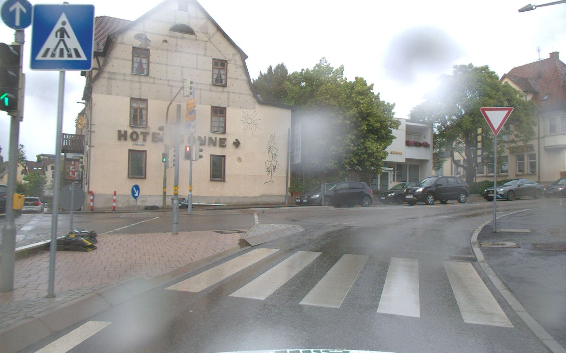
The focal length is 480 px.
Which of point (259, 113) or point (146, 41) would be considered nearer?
point (146, 41)

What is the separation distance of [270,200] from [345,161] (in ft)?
21.5

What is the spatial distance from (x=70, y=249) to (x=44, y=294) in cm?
44

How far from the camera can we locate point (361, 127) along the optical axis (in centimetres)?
3504

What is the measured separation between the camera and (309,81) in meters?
35.9

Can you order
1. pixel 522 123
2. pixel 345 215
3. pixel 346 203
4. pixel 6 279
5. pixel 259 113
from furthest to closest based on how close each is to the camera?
pixel 522 123, pixel 259 113, pixel 346 203, pixel 345 215, pixel 6 279

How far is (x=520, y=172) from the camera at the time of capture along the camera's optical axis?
167ft

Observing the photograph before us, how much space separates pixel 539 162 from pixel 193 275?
50106 millimetres

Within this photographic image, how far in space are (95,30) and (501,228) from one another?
37.3 feet

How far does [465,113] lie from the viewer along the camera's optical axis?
44.5 metres

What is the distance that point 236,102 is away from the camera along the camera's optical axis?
31827mm

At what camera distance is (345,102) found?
38006 mm

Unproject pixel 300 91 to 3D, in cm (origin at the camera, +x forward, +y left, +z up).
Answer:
(3634, -97, 600)

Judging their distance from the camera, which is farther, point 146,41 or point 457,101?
point 457,101

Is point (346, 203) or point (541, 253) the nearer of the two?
point (541, 253)

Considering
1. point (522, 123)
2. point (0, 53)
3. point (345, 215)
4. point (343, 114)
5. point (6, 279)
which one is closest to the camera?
point (6, 279)

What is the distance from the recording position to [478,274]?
24.8ft

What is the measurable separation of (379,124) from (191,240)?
27056mm

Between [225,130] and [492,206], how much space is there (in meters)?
16.8

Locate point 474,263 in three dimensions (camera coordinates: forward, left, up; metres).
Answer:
(8.64, -3.38, -1.56)

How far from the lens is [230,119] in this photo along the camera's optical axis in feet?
104

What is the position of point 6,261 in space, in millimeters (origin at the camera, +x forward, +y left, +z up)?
(4296, 2535, -754)

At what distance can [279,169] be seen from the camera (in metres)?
33.0
